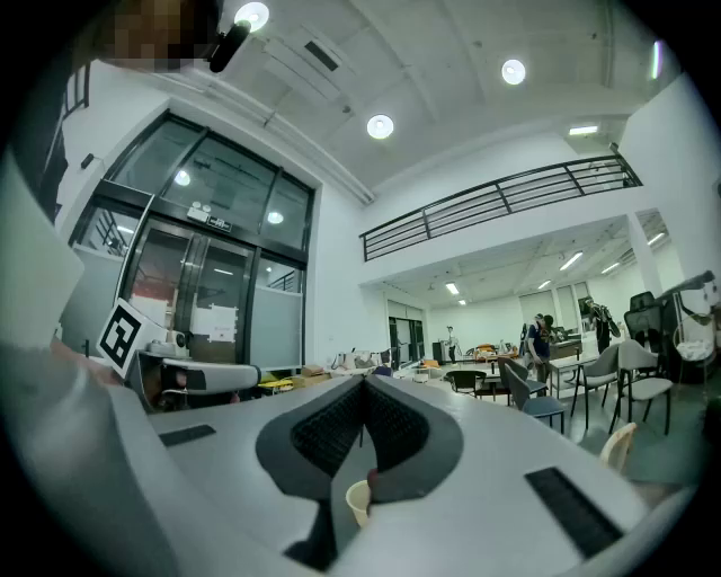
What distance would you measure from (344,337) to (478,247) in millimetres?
2896

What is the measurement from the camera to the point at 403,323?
6191 millimetres

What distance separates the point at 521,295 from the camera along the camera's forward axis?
211.48 inches

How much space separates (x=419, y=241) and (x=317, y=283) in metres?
2.120

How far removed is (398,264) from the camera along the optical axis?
3370 mm

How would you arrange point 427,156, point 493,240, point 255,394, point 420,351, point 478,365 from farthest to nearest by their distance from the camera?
point 420,351 > point 478,365 > point 427,156 > point 493,240 > point 255,394

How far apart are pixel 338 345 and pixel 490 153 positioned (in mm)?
5276

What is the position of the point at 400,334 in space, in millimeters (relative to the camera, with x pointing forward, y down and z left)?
(5853, 1582, -1274)

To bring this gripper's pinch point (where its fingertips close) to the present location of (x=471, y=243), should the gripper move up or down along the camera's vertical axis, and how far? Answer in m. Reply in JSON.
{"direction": "up", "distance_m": 0.826}

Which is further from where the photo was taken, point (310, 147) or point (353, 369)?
point (310, 147)

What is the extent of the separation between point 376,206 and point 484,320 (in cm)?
601.8

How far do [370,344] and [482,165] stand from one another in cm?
478.1

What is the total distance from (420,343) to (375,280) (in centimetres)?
459.2

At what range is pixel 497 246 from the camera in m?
2.313

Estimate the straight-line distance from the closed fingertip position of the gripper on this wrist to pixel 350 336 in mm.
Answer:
3375

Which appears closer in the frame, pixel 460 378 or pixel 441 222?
pixel 460 378

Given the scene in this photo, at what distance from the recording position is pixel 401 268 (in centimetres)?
330.5

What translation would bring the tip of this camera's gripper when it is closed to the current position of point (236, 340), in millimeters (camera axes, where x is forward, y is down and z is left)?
(1821, 641, 1728)

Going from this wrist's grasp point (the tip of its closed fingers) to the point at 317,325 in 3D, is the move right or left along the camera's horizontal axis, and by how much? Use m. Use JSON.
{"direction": "left", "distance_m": 0.787}

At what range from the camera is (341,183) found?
12.842 ft

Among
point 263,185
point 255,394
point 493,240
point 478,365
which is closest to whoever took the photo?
point 255,394

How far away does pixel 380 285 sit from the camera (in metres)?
4.591

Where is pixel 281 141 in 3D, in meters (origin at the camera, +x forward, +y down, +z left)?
(2.670, -3.098, 1.743)

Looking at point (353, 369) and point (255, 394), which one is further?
point (353, 369)

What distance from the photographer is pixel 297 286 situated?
3.018m

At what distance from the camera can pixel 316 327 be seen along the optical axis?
2728mm

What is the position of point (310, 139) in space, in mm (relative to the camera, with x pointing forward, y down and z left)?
(2787, -3154, 1135)
